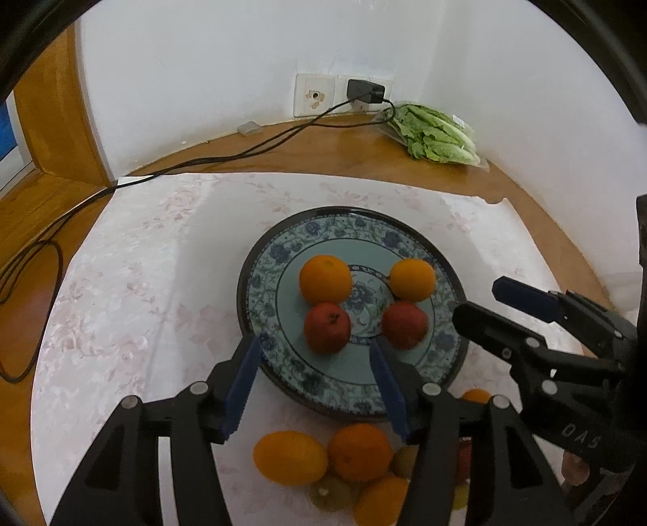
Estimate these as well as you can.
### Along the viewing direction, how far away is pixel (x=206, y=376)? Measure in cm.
13.9 centimetres

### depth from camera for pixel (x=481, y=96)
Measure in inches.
15.1 inches

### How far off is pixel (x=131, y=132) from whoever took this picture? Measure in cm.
23.1 centimetres

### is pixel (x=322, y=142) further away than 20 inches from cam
no

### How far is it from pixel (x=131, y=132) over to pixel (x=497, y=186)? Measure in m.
0.644 metres

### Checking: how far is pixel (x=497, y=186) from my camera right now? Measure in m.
0.378 metres

